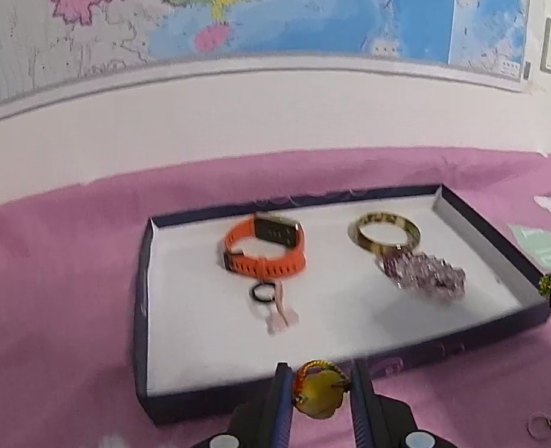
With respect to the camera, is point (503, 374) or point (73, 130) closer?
point (503, 374)

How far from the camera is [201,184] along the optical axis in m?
0.40

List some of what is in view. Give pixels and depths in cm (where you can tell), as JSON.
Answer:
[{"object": "dark blue tray", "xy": [219, 405], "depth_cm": 18.3}, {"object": "crystal bracelet", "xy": [425, 274]}, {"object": "orange watch", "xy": [264, 251]}, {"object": "orange cord", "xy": [317, 396]}, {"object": "black ring", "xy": [264, 294]}, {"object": "pink charm", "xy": [282, 318], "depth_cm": 25.4}]

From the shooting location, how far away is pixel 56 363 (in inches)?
8.60

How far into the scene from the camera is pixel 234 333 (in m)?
0.24

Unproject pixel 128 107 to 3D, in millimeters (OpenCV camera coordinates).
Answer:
(-157, -126, 362)

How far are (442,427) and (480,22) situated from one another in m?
0.47

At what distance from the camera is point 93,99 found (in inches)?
13.66

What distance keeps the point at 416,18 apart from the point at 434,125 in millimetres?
145

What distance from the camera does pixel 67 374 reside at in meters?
0.21

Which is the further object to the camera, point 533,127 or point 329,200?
point 533,127

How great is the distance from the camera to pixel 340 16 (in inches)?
14.04

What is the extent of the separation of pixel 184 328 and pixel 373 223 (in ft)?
0.68

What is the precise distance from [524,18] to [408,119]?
24.8 centimetres

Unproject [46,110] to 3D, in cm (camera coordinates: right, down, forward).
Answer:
(-25.0, -13.1, 33.6)

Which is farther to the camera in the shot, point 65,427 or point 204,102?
point 204,102

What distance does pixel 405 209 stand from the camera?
0.38 metres

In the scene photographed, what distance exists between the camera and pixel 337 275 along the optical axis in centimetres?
29.3
